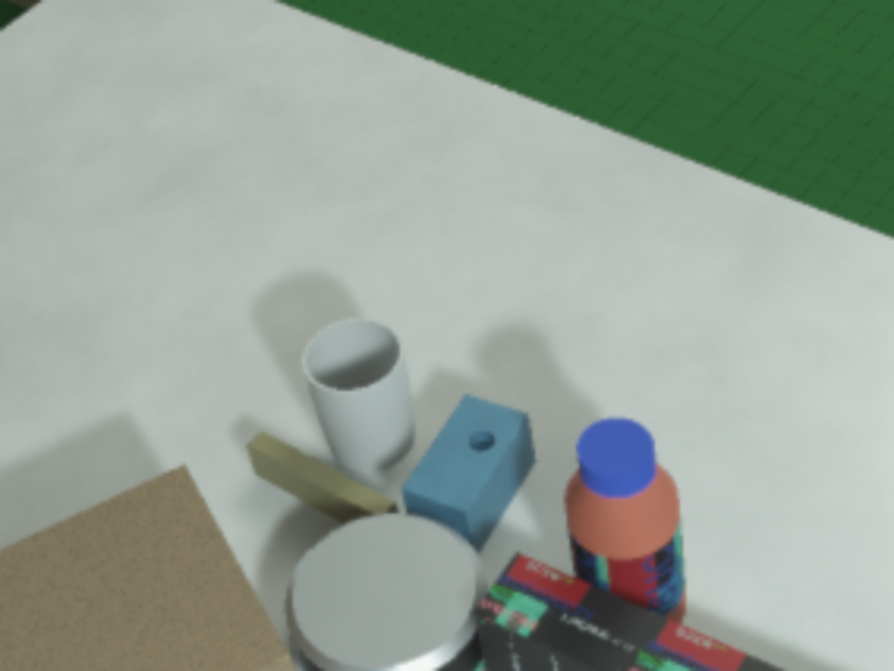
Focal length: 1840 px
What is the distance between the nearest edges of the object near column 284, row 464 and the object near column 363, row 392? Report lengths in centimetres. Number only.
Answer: 1.4
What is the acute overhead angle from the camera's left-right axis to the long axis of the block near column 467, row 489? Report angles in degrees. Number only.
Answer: 62
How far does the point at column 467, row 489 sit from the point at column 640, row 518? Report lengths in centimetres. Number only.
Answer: 10.2
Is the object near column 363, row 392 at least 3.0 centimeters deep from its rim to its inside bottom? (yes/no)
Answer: Yes
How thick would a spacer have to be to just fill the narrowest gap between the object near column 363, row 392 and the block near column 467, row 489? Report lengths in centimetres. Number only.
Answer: 2.3
